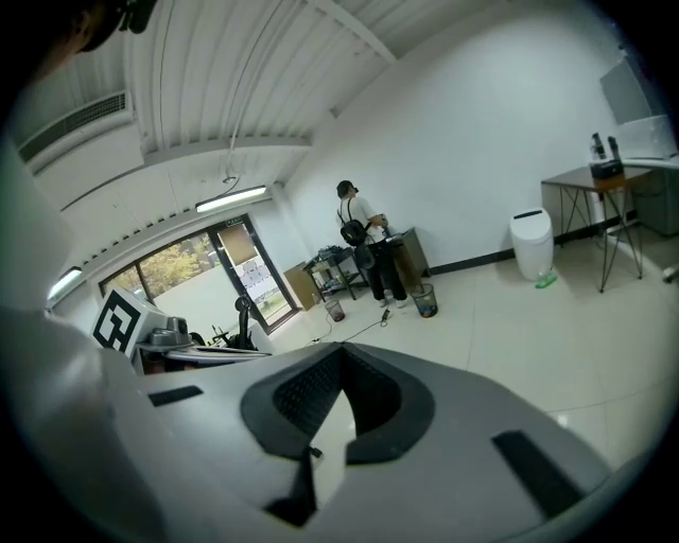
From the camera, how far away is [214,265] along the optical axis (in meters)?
2.81

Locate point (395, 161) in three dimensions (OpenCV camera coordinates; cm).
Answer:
(66.6, -134.7, 176.1)

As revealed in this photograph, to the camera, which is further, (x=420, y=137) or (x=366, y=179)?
(x=366, y=179)

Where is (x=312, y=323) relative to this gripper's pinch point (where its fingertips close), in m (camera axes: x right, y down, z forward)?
(-0.503, 0.899, 2.499)

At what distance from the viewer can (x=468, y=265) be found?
1737 millimetres

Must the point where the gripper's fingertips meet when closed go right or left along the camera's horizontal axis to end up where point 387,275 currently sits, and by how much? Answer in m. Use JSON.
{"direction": "right", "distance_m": 0.517}

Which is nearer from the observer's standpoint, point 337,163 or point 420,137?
point 420,137

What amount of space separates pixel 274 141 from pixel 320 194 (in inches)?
46.50

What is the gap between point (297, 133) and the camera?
2083 mm

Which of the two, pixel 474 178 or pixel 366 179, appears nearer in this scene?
pixel 474 178

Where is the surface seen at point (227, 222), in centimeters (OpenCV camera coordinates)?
(-259.0, -103.3, 308.9)

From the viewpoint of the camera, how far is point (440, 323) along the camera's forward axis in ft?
4.10

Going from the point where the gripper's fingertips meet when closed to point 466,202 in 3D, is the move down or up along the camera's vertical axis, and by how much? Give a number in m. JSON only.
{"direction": "up", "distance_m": 0.794}

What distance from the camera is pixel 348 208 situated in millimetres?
1645

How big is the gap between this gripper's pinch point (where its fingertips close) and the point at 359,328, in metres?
1.88

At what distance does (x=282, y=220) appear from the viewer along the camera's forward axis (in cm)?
359.7

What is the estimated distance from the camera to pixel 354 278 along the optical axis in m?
2.83

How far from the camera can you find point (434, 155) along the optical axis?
1445 millimetres

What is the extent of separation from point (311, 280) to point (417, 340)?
2702 mm

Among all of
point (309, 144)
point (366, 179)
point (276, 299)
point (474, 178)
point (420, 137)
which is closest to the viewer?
point (474, 178)

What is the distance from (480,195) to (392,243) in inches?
45.24

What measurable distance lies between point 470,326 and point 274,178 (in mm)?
4019

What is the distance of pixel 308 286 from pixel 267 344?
155.2 centimetres

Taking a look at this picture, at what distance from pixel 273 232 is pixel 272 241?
209mm

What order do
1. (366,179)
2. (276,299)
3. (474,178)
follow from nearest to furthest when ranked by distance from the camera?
(474,178) < (366,179) < (276,299)

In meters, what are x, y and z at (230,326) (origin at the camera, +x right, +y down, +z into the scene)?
(-2.258, 1.177, 2.752)

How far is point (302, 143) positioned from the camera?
7.368ft
